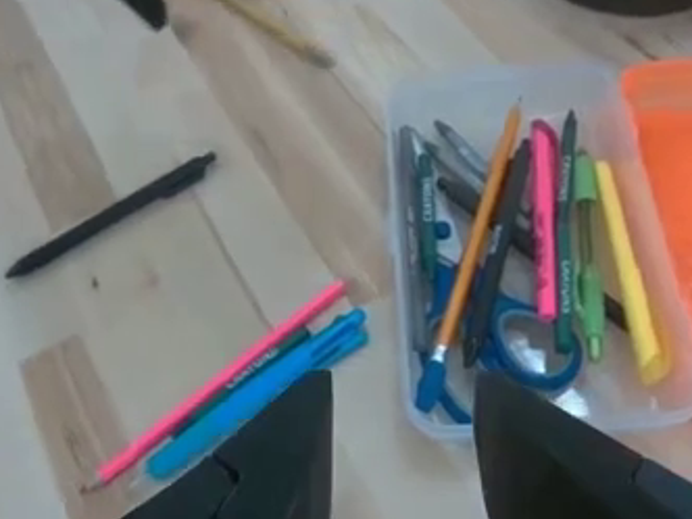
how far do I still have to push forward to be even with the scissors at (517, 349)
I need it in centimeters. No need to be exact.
Still 22 centimeters.
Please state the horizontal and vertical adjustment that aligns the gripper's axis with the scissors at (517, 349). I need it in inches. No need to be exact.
To line the gripper up with the scissors at (517, 349) in its own frame, it should move 3 inches to the right and 4 inches down.
